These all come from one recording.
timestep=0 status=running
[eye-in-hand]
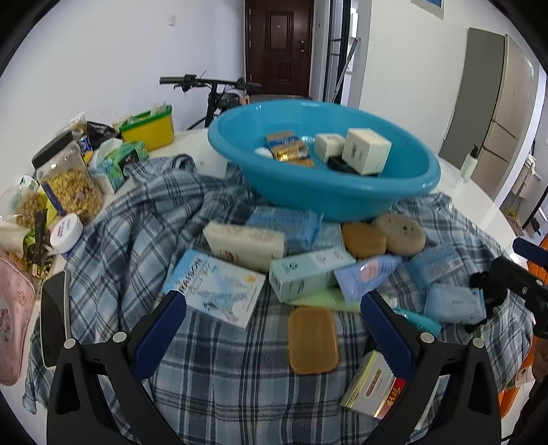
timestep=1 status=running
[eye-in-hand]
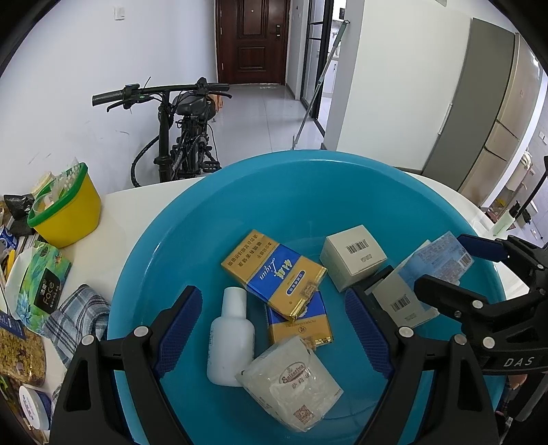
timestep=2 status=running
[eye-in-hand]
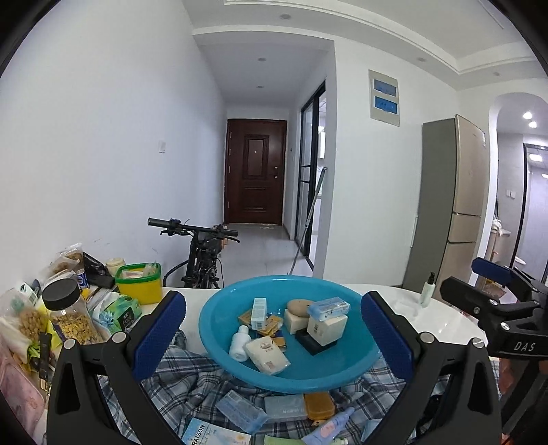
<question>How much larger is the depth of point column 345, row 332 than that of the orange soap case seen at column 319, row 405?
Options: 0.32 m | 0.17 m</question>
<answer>0.17 m</answer>
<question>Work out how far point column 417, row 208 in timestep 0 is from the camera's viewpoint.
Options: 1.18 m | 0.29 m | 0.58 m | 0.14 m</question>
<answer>0.29 m</answer>
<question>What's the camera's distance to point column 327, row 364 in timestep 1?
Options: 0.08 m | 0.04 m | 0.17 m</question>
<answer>0.17 m</answer>
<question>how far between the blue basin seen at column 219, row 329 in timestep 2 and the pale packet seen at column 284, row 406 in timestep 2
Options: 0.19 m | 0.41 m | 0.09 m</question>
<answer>0.19 m</answer>
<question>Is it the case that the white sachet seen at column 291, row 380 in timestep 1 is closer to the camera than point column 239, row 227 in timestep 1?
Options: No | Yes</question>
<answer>Yes</answer>
